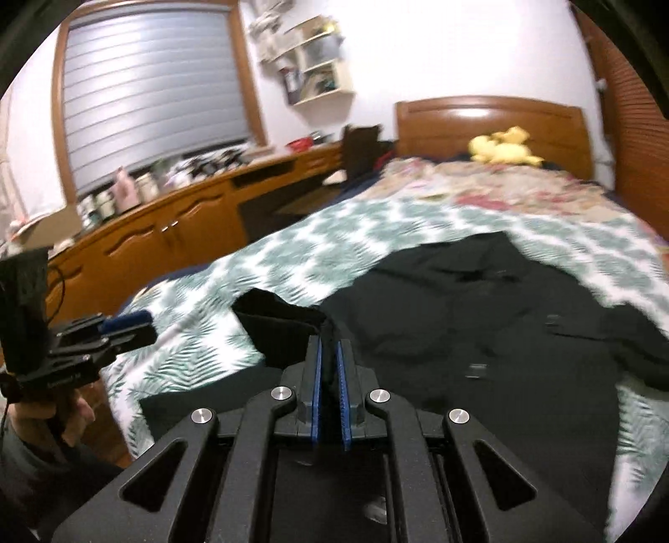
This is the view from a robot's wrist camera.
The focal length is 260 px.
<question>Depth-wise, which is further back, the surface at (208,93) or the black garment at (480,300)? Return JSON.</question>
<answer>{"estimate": "surface at (208,93)"}</answer>
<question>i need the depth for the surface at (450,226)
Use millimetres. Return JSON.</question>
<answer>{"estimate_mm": 635}</answer>
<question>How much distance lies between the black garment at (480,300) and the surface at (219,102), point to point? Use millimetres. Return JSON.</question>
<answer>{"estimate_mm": 1978}</answer>
